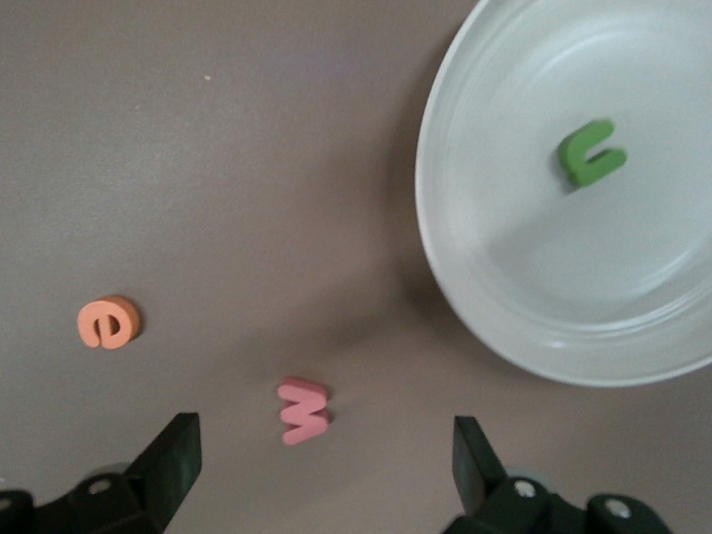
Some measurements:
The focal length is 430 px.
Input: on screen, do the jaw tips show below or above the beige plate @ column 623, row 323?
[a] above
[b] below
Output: [b]
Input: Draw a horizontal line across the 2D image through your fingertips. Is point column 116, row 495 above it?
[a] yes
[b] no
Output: [b]
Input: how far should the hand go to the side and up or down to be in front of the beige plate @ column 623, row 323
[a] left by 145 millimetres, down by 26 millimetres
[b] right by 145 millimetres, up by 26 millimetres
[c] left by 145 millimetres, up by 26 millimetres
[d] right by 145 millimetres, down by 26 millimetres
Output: [b]
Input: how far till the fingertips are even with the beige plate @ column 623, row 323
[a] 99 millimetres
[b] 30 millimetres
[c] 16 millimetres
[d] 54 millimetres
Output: [d]
